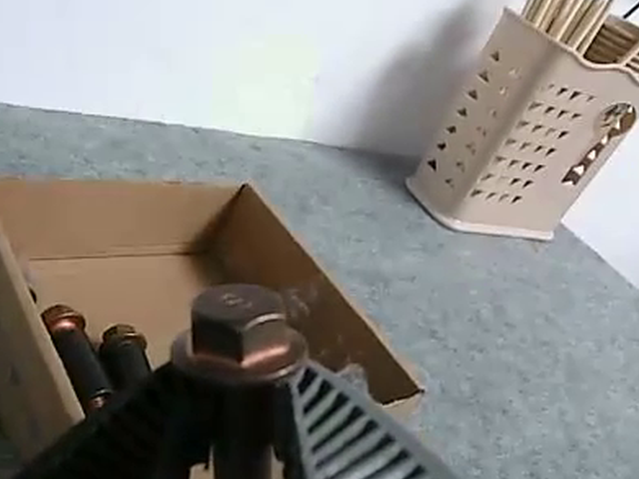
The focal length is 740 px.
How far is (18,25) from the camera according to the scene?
43.9 cm

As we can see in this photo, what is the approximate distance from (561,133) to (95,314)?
422 mm

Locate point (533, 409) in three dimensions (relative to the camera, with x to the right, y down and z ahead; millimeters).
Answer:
(128, 102, 452)

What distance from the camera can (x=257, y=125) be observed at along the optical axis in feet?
1.940

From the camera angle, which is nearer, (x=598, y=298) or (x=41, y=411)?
(x=41, y=411)

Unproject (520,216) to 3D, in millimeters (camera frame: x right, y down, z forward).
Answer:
(175, -20, 661)

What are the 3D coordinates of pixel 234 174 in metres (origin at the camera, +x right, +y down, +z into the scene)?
(-0.062, -0.048, 0.536)

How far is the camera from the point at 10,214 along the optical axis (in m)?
0.321

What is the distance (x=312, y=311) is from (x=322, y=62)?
28.4 centimetres

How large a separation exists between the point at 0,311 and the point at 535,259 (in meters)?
0.506

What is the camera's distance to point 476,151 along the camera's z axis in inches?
23.93

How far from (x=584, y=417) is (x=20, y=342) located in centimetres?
35.6

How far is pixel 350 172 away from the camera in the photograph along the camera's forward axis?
2.105ft

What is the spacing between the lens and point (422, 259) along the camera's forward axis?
56.0cm

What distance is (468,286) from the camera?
558 millimetres

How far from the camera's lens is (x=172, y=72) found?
0.519 metres

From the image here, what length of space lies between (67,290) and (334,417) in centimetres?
26.5

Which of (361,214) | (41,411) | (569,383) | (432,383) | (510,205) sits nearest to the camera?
(41,411)

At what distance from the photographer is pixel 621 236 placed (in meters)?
0.941

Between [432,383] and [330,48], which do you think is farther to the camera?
[330,48]

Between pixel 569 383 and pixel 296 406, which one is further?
pixel 569 383

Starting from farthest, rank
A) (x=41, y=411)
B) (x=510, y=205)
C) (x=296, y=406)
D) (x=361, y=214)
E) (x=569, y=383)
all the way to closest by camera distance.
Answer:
(x=510, y=205), (x=361, y=214), (x=569, y=383), (x=41, y=411), (x=296, y=406)

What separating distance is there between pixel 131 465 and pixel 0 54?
1.350 ft
